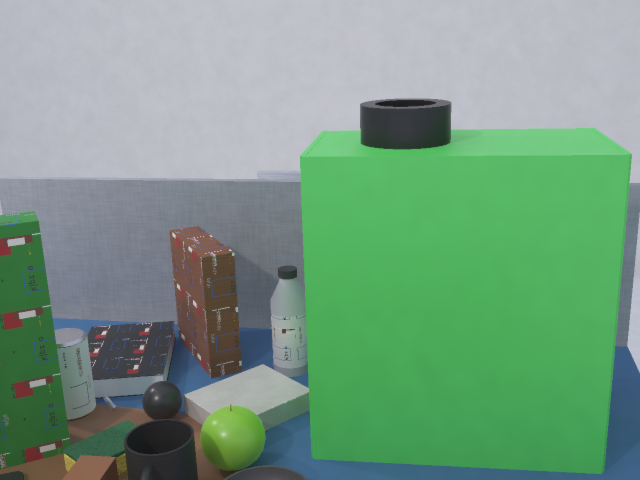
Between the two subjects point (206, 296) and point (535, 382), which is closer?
point (535, 382)

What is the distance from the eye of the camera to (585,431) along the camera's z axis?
91.7 centimetres

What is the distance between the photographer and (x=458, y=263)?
0.878 meters

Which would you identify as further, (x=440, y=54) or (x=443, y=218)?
(x=440, y=54)

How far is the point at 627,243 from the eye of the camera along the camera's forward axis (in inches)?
50.42

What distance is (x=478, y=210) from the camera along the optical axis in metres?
0.857

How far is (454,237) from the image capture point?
0.870m

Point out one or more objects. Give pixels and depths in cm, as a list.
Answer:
- book [130, 357]: 121.9 cm

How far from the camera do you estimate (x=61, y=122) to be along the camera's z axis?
446.8 cm

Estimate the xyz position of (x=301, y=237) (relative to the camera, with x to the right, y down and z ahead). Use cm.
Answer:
(-3.4, -0.5, 139.2)

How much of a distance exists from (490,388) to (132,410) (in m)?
0.532

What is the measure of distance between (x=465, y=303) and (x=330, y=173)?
0.222 meters

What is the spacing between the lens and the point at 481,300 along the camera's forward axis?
88.7 centimetres

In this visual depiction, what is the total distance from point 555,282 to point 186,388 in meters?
0.603

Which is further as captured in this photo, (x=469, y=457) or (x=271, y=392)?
(x=271, y=392)

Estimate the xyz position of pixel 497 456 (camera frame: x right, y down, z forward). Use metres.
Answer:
(0.223, 0.272, 0.943)

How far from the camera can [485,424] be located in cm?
93.2

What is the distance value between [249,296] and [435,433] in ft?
1.937
